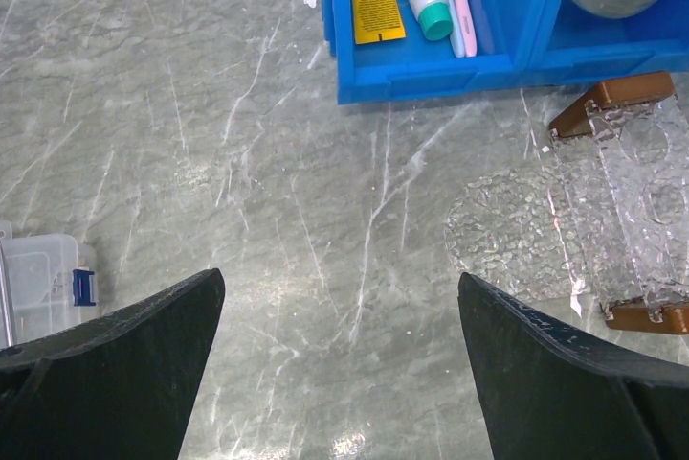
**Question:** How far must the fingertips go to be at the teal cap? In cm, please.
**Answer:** 30.9

